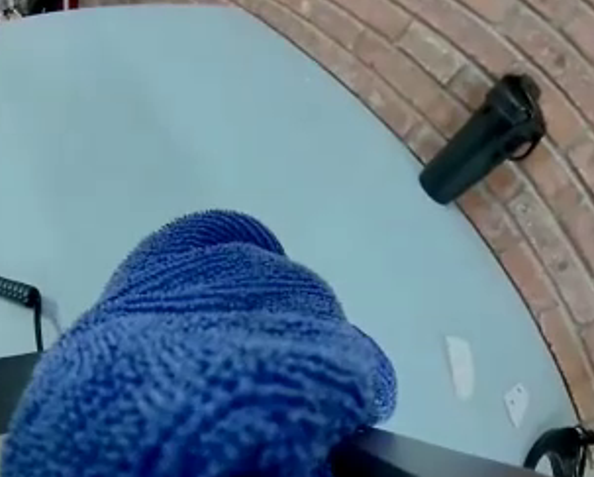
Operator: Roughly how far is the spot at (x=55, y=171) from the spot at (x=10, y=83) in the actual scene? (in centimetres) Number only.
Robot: 18.9
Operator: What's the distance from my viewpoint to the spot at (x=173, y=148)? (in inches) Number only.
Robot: 11.3
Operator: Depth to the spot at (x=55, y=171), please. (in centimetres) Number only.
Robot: 21.1
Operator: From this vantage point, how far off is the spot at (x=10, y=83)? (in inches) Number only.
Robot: 9.4
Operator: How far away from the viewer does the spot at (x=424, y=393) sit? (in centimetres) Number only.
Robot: 26.8
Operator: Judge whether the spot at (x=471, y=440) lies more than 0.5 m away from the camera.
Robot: no
